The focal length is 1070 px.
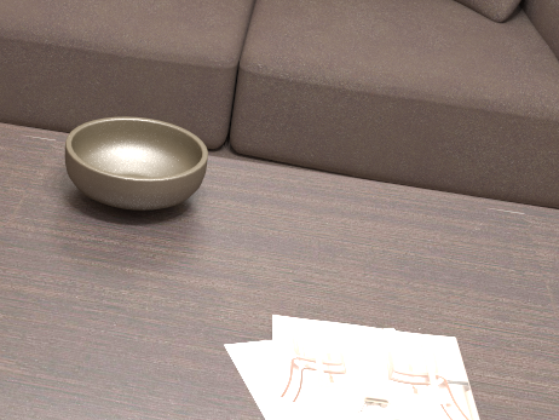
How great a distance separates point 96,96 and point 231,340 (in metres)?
1.13

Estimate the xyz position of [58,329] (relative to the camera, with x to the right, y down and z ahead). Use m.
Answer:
(-0.28, 0.15, 1.32)

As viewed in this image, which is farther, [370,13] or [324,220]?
[370,13]

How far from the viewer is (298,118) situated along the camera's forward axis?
2.36 m

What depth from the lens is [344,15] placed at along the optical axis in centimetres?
258

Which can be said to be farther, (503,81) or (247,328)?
(503,81)

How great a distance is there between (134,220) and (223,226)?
0.13 m

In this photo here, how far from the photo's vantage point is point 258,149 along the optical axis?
241 centimetres

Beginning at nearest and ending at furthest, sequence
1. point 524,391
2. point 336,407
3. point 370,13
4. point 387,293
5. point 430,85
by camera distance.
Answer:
1. point 336,407
2. point 524,391
3. point 387,293
4. point 430,85
5. point 370,13

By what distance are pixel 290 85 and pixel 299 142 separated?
13 cm

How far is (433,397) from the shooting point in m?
1.32

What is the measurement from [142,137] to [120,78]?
0.64m

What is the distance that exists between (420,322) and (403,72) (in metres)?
0.98

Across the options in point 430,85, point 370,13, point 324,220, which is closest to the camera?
point 324,220

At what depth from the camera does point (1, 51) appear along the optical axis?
7.61ft

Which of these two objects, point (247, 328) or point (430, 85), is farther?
point (430, 85)

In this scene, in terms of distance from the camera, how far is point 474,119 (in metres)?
2.34

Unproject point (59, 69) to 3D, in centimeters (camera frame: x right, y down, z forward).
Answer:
(-48, -31, 233)

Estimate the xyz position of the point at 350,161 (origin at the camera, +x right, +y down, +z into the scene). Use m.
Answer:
(0.15, -0.11, 2.40)

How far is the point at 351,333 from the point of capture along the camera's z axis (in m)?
1.41

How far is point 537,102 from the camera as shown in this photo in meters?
2.32

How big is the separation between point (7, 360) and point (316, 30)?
1410mm

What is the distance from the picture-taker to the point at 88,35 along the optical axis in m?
2.31
